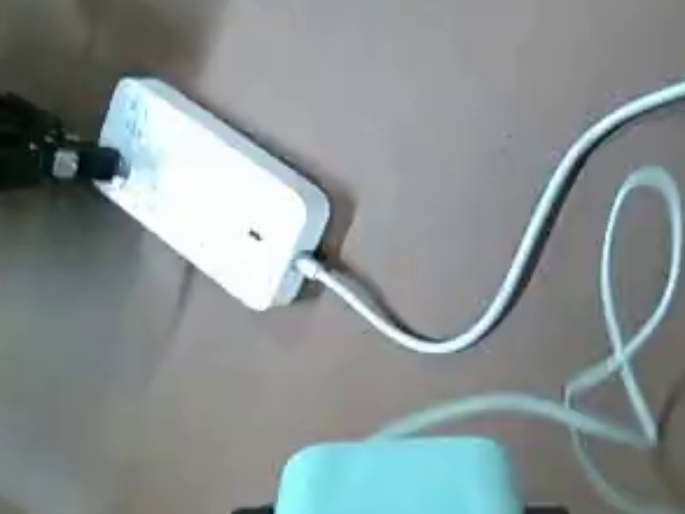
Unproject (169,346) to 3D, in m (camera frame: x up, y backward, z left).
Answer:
(-0.066, -0.694, 0.126)

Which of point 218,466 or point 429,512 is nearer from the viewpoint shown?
point 429,512

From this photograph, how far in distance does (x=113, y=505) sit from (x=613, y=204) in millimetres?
482

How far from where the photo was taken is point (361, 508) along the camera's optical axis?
14.0 cm

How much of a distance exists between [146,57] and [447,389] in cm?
32.2

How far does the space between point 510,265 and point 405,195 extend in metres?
0.081

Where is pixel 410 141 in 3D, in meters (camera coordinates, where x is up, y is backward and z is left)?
(0.071, -0.554, -0.042)

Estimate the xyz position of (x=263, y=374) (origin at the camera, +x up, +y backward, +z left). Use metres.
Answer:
(-0.082, -0.647, 0.054)

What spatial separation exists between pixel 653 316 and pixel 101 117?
17.04 inches

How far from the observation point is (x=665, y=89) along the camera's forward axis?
460 mm

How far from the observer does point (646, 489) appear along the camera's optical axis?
500 mm

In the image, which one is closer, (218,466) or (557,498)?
(557,498)

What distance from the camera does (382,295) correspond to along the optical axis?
0.581 metres

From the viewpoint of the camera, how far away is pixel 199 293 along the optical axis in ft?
2.198

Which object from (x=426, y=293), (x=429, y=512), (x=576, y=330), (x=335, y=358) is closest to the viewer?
(x=429, y=512)

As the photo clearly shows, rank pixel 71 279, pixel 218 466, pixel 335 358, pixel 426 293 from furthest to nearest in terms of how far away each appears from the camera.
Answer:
1. pixel 71 279
2. pixel 218 466
3. pixel 335 358
4. pixel 426 293

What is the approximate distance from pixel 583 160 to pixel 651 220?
0.167 feet

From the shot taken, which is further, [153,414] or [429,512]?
[153,414]

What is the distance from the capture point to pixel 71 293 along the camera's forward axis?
74.8 centimetres

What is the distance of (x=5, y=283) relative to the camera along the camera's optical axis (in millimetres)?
791

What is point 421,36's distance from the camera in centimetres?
53.8

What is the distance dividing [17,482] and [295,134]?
1.401 feet

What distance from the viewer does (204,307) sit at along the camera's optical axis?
66.9 centimetres
